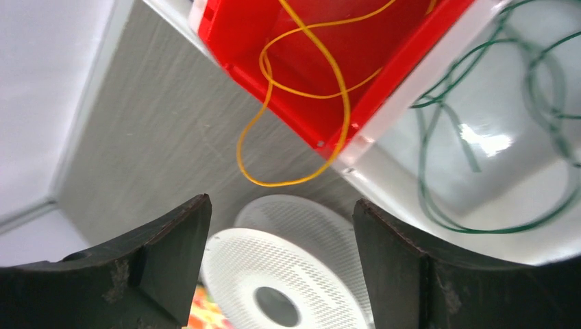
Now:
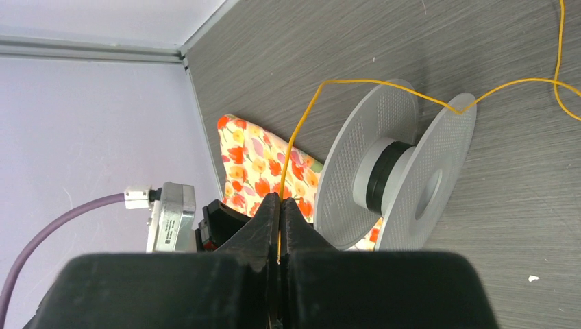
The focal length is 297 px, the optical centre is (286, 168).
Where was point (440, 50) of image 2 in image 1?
[252, 190]
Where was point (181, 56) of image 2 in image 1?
[59, 202]
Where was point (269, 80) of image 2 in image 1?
[137, 224]
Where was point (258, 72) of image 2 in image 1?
[125, 217]
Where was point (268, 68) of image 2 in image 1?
[131, 214]
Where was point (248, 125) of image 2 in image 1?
hidden
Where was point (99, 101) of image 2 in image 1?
out of view
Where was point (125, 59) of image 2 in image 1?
out of view
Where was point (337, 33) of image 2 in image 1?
[167, 180]
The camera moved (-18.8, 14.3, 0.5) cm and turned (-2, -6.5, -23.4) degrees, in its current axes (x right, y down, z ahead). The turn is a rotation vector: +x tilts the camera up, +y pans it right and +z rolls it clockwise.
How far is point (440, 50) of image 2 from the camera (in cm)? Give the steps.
In image 1: (252, 190)
Lens distortion: small
With the camera's turn undone = (252, 190) rotated by (2, 6.5, 23.4) degrees = (281, 171)
Disparity in x = 281 − 440 = -159 px
Pixels from centre = 281 − 286 = -5 px
Depth = (focal length × move right − pixels from centre × move ahead) / disparity = (297 × (-18.8) − (-5) × 0.5) / (-159) = (-5583.6 − (-2.5)) / (-159) = -5581.1 / (-159) = 35.1 cm
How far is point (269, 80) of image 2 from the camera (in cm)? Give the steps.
In image 1: (137, 224)
Lens distortion: small
With the camera's turn undone = (137, 224) rotated by (2, 6.5, 23.4) degrees = (169, 157)
Disparity in x = 169 − 269 = -100 px
Pixels from centre = 169 − 286 = -117 px
Depth = (focal length × move right − pixels from centre × move ahead) / disparity = (297 × (-18.8) − (-117) × 0.5) / (-100) = (-5583.6 − (-58.5)) / (-100) = -5525.1 / (-100) = 55.3 cm
